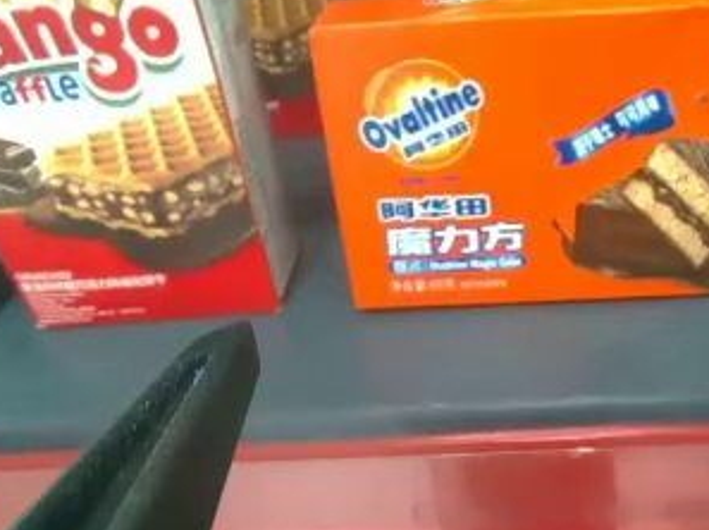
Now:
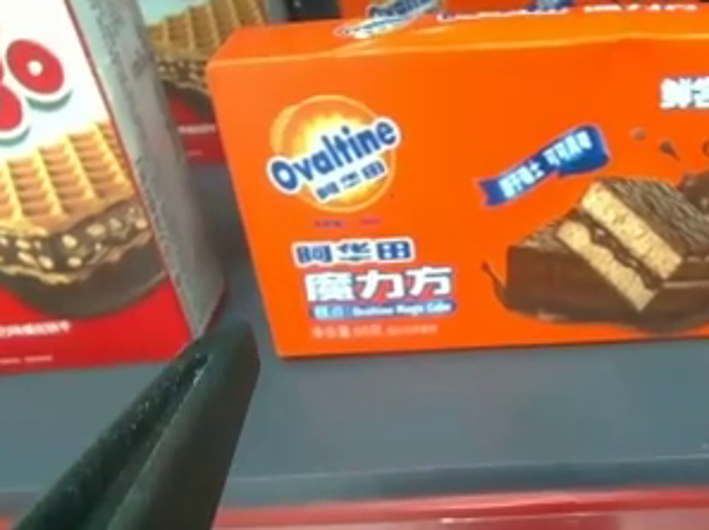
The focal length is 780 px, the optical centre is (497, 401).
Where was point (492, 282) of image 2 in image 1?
[561, 238]
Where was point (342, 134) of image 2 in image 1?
[430, 96]
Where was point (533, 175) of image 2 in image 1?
[604, 136]
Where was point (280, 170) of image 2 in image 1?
[371, 129]
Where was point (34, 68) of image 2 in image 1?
[152, 32]
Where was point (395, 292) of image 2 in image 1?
[470, 247]
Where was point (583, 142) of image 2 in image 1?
[652, 104]
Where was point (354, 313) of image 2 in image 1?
[431, 267]
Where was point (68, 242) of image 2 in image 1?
[169, 198]
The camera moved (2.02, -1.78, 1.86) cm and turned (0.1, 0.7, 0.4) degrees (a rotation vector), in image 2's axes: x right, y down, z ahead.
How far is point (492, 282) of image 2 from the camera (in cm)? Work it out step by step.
Same point in image 1: (561, 238)
Lens distortion: small
With the camera's turn undone = (561, 238) rotated by (-0.1, -0.7, -0.4) degrees = (550, 239)
Disparity in x = 550 - 492 = 58 px
Pixels from centre = 550 - 497 = 53 px
Depth = (focal length × move right - pixels from centre × move ahead) / disparity = (780 × 2.02 - 53 × 1.86) / 58 = (1575.6 - 98.58) / 58 = 1477.02 / 58 = 25.5 cm
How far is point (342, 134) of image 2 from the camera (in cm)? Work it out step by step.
Same point in image 1: (430, 96)
Lens distortion: small
With the camera's turn undone = (430, 96) rotated by (-0.1, -0.7, -0.4) degrees = (418, 98)
Disparity in x = 418 - 342 = 76 px
Pixels from centre = 418 - 497 = -79 px
Depth = (focal length × move right - pixels from centre × move ahead) / disparity = (780 × 2.02 - (-79) × 1.86) / 76 = (1575.6 - (-146.94)) / 76 = 1722.54 / 76 = 22.7 cm
